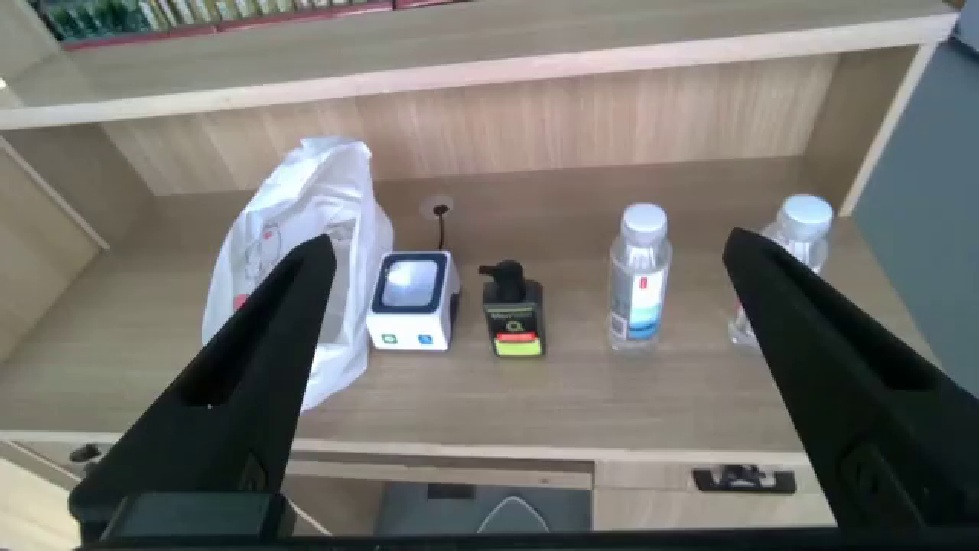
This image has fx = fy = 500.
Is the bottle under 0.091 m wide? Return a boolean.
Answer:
true
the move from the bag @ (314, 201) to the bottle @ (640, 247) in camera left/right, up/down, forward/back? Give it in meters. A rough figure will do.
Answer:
right by 0.39 m; down by 0.08 m; back by 0.28 m
